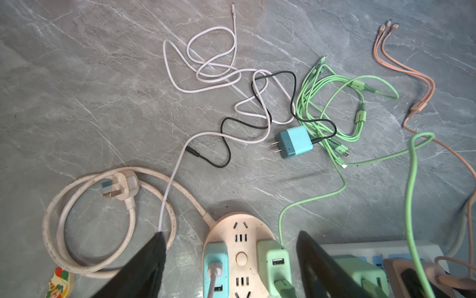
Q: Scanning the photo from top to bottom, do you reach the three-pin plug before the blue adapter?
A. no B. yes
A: B.
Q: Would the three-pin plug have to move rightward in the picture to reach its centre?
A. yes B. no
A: A.
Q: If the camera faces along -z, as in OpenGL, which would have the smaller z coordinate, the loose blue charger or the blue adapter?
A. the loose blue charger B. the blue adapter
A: A.
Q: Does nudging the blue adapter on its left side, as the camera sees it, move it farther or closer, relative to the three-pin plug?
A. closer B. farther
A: B.
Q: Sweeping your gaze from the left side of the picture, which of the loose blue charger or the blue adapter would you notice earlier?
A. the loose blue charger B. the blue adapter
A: B.
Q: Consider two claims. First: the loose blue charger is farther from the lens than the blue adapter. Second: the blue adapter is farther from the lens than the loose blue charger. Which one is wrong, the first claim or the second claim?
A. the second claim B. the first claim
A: A.
